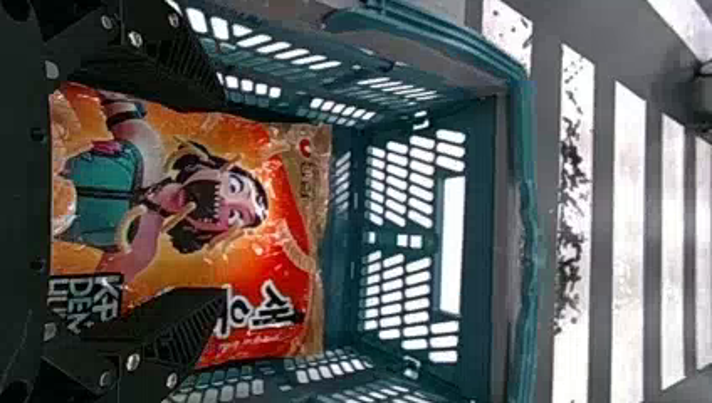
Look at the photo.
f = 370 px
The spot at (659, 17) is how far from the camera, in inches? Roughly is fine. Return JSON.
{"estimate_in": 119}
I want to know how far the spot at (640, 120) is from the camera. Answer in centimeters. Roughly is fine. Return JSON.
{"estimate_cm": 273}
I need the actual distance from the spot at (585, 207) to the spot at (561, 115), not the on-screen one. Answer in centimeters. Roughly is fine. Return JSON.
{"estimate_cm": 59}
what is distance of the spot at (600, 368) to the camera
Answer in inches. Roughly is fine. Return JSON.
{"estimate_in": 89}
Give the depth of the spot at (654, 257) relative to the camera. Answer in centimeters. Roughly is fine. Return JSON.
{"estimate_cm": 283}
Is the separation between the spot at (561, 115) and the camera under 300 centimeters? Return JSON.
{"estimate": true}
